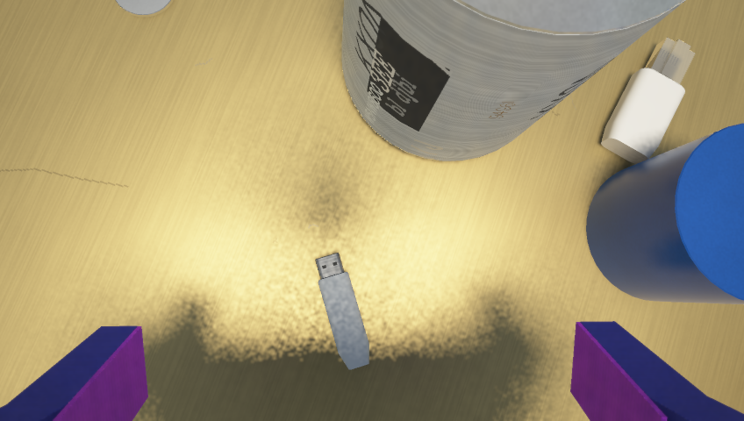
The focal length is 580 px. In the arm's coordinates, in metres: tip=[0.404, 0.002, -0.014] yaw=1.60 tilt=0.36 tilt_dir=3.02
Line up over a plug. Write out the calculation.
Plug: at (343, 311)
Where the gripper would land: (349, 334)
Gap right in the image ≈ -0.002 m
Gap up in the image ≈ 0.008 m
Image right, in the arm's axes = (cos(yaw), sin(yaw)) = (cos(1.60), sin(1.60)) = (-0.029, 1.000)
Image up, in the arm's axes = (-sin(yaw), cos(yaw)) = (-1.000, -0.029)
Move = gap right × image right + gap up × image up = -0.002 × (-0.029, 1.000) + 0.008 × (-1.000, -0.029) = (-0.008, -0.002) m
Goal = tip + move = (0.404, 0.002) + (-0.008, -0.002) = (0.396, 0.000) m
Length of the move = √((-0.008)² + (-0.002)²) = 0.008 m
Lined up before the move (within 0.02 m)? 0.008 < 0.02, so yes
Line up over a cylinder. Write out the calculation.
Cylinder: at (676, 224)
Where the gripper would land: (349, 334)
Gap right in the image ≈ 0.084 m
Gap up in the image ≈ 0.031 m
Image right, in the arm's axes = (cos(yaw), sin(yaw)) = (cos(1.60), sin(1.60)) = (-0.029, 1.000)
Image up, in the arm's axes = (-sin(yaw), cos(yaw)) = (-1.000, -0.029)
Move = gap right × image right + gap up × image up = 0.084 × (-0.029, 1.000) + 0.031 × (-1.000, -0.029) = (-0.033, 0.083) m
Goal = tip + move = (0.404, 0.002) + (-0.033, 0.083) = (0.371, 0.085) m
Length of the move = √((-0.033)² + 0.083²) = 0.089 m
Lined up before the move (within 0.02 m)? 0.089 ≥ 0.02, so no
